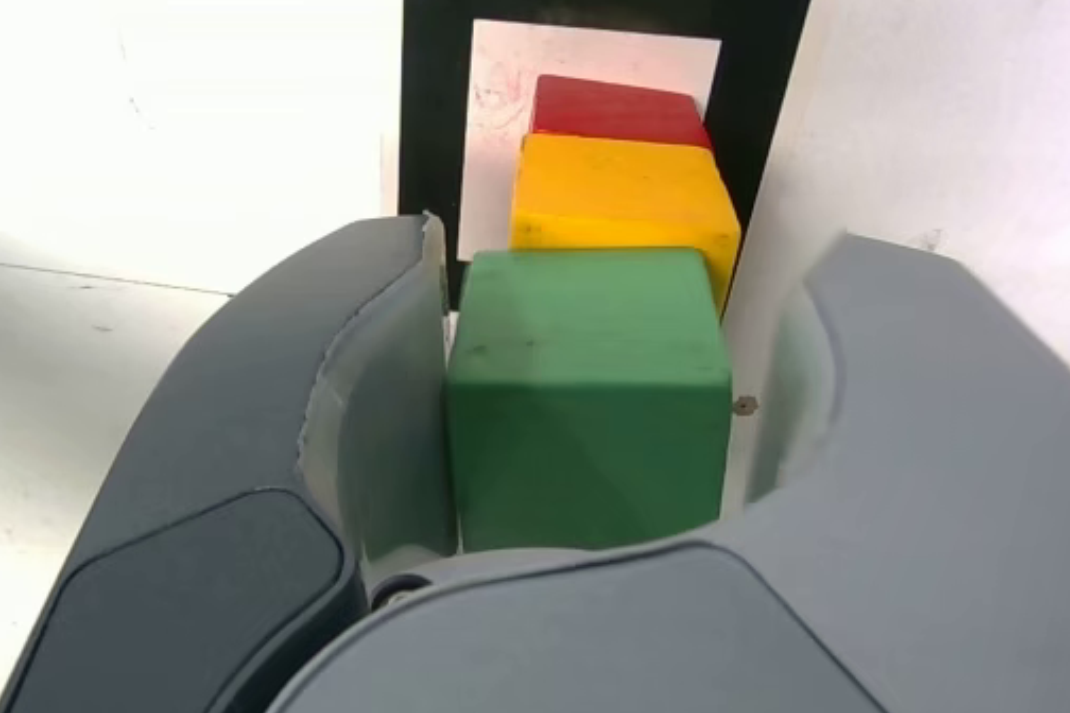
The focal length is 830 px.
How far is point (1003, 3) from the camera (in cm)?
18.9
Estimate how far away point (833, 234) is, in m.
0.225
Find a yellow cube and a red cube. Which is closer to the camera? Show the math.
Yellow cube: pixel (589, 194), depth ≈ 15.4 cm
Red cube: pixel (570, 107), depth ≈ 19.5 cm
Comparison: 15.4 < 19.5
Closer: yellow cube
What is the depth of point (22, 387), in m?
0.302
